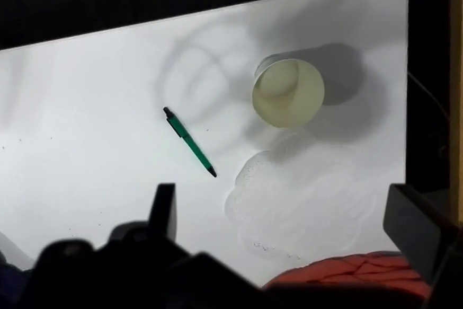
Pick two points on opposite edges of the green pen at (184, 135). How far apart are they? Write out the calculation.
True size: about 14.1 cm
Edges: (163, 108), (216, 175)
Apparent size = sqrt((216 - 163)^2 + (175 - 108)^2) = 85 px
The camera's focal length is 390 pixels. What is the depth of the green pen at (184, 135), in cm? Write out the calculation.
Distance = focal length * true size / apparent size = 390 * 14.1 / 85 = 64.7 cm
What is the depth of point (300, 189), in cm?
65.5
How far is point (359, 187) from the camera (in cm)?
65.7
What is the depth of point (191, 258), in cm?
9.7
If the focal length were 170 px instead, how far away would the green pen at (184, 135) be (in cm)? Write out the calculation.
Distance = focal length * true size / apparent size = 170 * 14.1 / 85 = 28.2 cm
